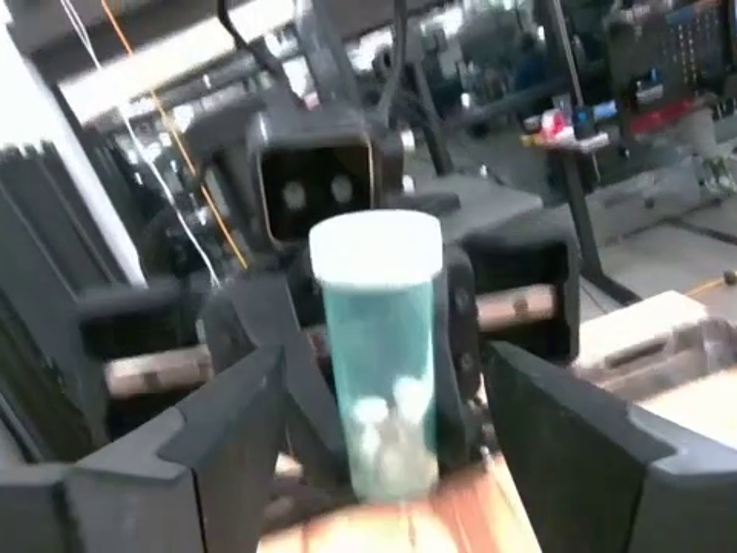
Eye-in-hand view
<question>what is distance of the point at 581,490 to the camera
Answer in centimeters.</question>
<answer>7.2 centimeters</answer>
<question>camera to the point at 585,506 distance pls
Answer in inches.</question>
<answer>2.8 inches</answer>
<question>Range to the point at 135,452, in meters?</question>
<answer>0.059 meters</answer>
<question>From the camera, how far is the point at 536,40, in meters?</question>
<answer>3.418 meters</answer>
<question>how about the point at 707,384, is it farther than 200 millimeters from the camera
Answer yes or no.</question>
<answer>yes</answer>
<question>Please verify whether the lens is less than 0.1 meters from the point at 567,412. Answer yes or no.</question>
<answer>yes</answer>
